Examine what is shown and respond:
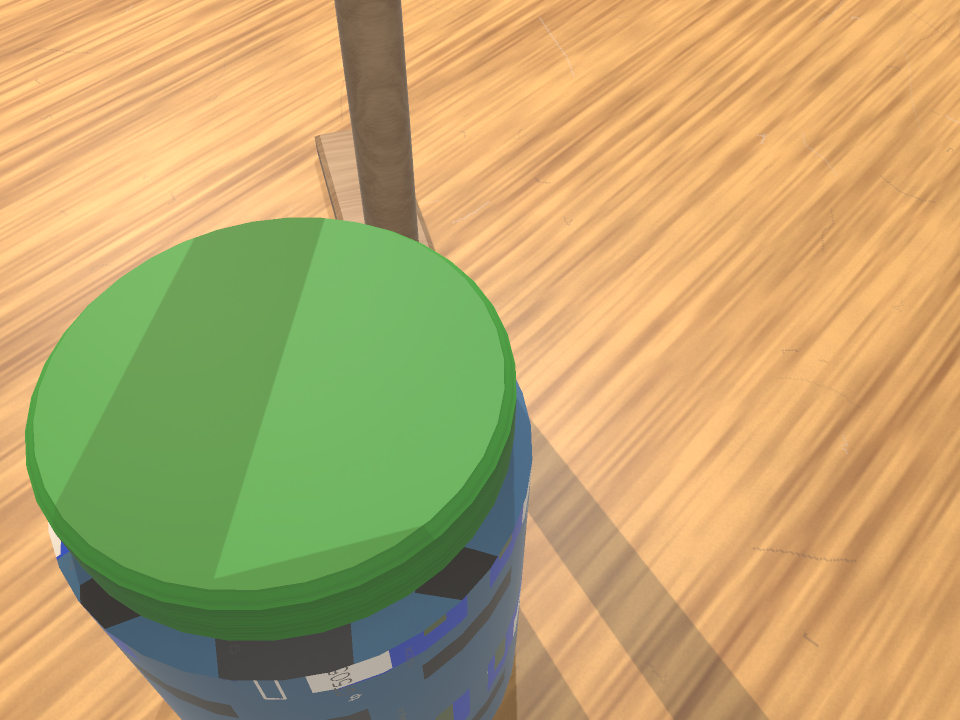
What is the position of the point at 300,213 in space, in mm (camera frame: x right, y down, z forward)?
(-68, -56, 333)

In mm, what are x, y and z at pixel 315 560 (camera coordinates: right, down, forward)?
(-23, 28, 120)

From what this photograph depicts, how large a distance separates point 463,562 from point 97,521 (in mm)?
54

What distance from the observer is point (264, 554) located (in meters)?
0.121

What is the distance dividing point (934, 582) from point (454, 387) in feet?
0.566

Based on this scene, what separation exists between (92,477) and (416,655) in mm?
57

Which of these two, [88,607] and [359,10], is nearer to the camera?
[88,607]

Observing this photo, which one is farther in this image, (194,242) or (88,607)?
(194,242)

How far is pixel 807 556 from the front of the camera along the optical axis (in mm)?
244

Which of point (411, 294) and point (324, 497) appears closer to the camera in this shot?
point (324, 497)

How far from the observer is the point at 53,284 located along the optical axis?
1.016 ft

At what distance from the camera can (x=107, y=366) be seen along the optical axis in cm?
14.2

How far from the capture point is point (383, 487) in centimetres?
12.8

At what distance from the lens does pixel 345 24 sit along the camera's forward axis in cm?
22.3

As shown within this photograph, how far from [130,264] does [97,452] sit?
0.665 feet

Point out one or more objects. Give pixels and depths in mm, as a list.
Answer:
- jar (292, 475): 129 mm

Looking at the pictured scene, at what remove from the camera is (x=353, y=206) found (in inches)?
12.50

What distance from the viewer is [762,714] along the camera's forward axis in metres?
0.217
